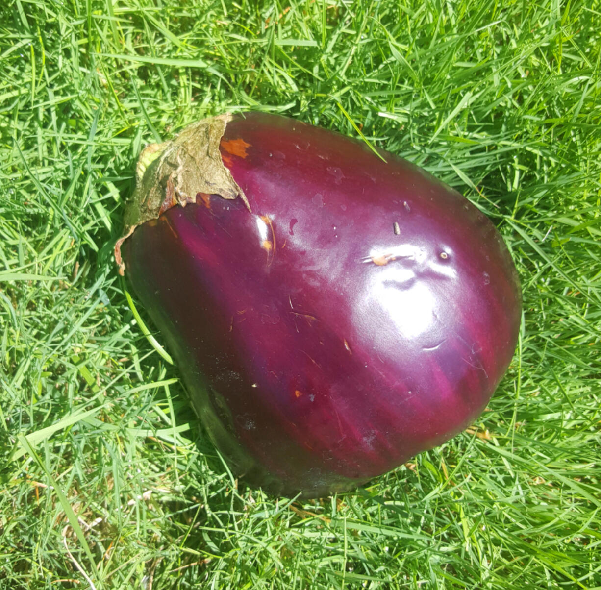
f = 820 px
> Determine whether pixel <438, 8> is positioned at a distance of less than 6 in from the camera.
Nope.
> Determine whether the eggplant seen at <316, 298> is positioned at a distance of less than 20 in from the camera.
Yep.
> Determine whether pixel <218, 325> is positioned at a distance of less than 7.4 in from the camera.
Nope.
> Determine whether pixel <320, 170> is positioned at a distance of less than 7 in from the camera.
Nope.
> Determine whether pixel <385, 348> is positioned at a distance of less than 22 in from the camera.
Yep.
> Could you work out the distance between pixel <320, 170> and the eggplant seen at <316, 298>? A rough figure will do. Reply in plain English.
The vector from pixel <320, 170> to the eggplant seen at <316, 298> has a length of 5 cm.
